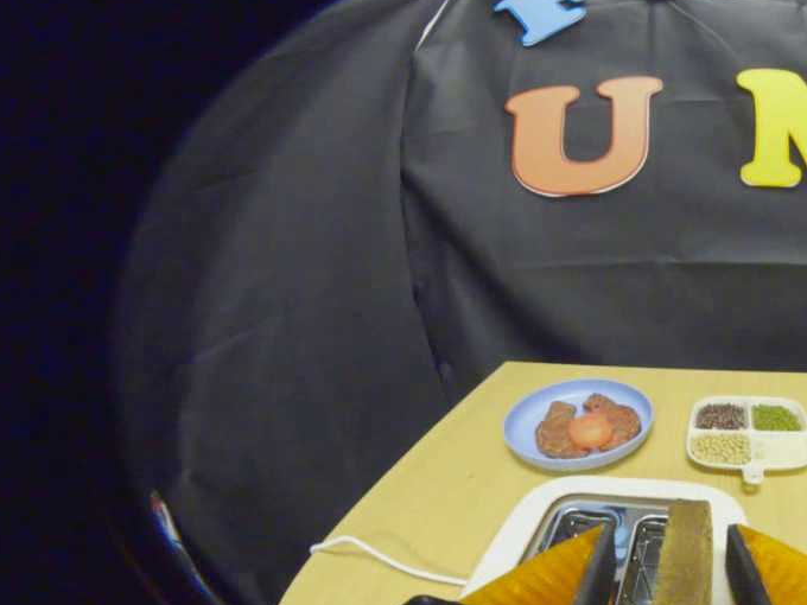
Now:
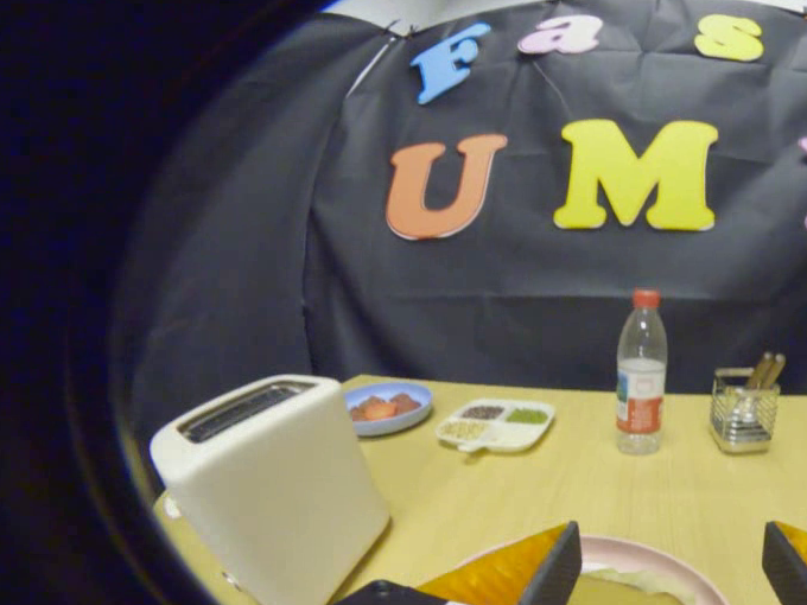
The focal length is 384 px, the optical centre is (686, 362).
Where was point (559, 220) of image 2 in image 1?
[747, 176]
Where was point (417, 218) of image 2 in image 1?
[558, 172]
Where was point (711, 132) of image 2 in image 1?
out of view
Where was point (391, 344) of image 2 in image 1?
[537, 319]
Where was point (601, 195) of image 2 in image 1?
[793, 152]
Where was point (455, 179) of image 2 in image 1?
[603, 126]
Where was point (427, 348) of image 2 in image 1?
[590, 323]
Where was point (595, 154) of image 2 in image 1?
[781, 107]
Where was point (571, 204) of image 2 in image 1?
[760, 160]
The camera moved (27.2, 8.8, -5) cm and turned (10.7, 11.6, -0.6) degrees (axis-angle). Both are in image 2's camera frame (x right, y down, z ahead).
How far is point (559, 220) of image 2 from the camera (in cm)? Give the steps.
Same point in image 1: (747, 176)
Lens distortion: too large to triangulate
Depth by eye ≈ 75.7 cm
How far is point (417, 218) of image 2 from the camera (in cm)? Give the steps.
Same point in image 1: (558, 172)
Lens distortion: too large to triangulate
Depth by eye ≈ 68.7 cm
